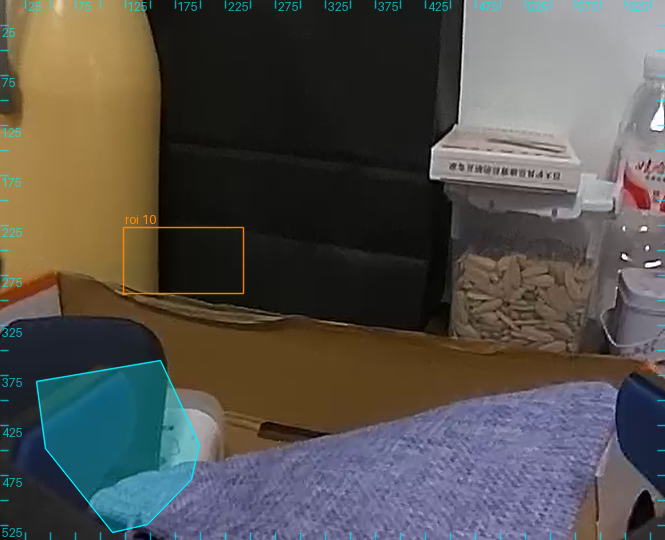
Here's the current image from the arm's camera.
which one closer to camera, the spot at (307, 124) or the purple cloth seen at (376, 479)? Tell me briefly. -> I'd say the purple cloth seen at (376, 479).
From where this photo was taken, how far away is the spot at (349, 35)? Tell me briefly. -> About 20.1 inches.
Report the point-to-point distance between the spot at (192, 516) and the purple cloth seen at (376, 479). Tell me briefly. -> Looks like 2.1 inches.
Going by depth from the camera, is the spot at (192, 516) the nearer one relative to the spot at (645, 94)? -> Yes.
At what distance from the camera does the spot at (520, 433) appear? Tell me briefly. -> Roughly 8.0 inches.
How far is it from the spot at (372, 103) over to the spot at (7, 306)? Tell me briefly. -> Roughly 11.1 inches in a straight line.
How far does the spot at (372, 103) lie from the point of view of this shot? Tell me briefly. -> Roughly 20.2 inches.
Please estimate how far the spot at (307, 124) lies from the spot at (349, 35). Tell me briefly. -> It comes to 2.8 inches.
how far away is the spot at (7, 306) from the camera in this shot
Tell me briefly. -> 14.5 inches from the camera.
